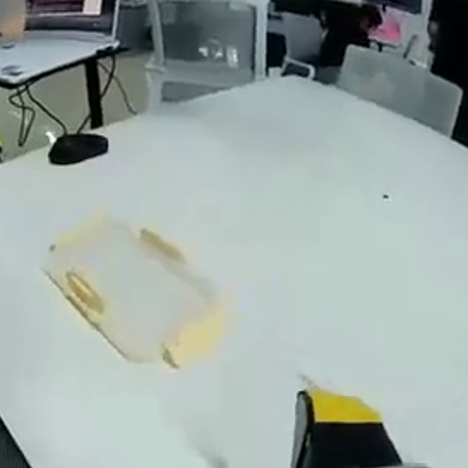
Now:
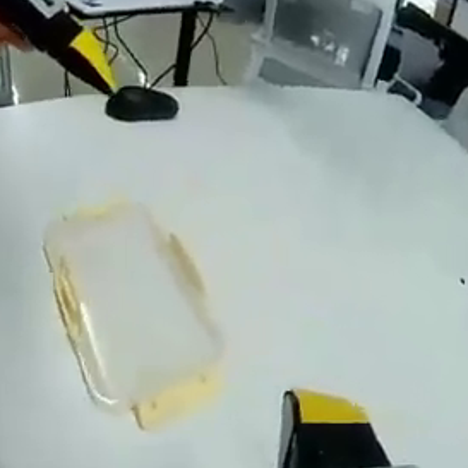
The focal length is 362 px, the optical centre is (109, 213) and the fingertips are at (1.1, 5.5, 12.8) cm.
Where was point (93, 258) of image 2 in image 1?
[89, 265]
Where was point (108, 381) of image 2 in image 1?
[135, 343]
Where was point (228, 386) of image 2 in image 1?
[233, 321]
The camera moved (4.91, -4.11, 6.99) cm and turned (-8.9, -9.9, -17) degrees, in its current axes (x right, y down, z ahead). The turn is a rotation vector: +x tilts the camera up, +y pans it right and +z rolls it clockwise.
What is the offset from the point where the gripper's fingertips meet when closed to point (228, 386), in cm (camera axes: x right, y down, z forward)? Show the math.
Same point in image 1: (233, 321)
Lens distortion: too large to triangulate
Depth: about 23.1 cm
Right of the camera: about 8.7 cm
Down from the camera: about 12.6 cm
From the fingertips = (right, down, depth) - fingertips = (8.7, 12.6, 23.1) - (1.1, 5.5, 12.8) = (7.6, 7.1, 10.3) cm
Between the fingers? no
